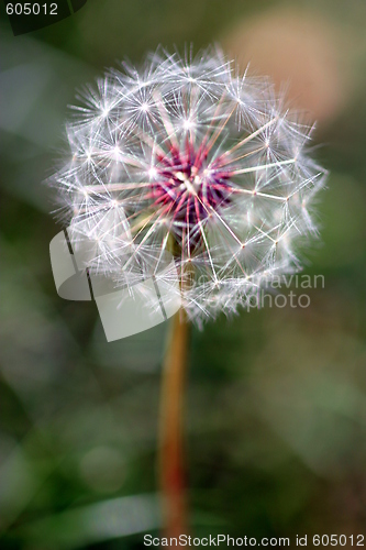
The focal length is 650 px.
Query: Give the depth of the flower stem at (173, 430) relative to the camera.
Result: roughly 9.4 centimetres
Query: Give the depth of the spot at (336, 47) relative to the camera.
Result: roughly 12.0 centimetres
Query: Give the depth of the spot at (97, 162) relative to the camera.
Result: roughly 8.9 centimetres
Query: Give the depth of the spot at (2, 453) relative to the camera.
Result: roughly 11.1 centimetres
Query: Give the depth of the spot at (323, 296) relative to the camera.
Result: roughly 11.6 centimetres
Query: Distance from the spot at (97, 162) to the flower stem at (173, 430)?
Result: roughly 3.9 centimetres
